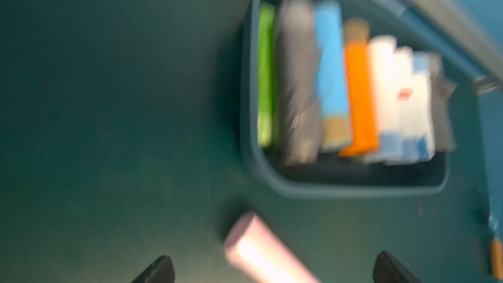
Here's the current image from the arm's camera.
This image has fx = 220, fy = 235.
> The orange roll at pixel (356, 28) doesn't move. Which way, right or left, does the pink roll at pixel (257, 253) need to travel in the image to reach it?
right
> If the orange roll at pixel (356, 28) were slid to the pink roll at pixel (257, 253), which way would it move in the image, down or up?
down
